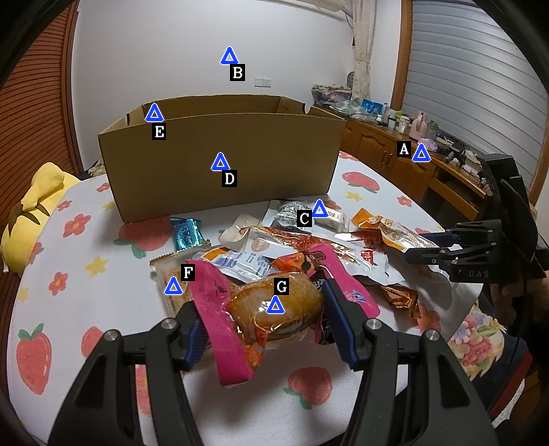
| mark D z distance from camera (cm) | 22.8 |
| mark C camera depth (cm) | 26.8 |
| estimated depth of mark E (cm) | 32.9 |
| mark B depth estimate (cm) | 143.6 |
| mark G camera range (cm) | 9.4 |
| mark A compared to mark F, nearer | mark F |
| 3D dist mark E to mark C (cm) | 37.0 |
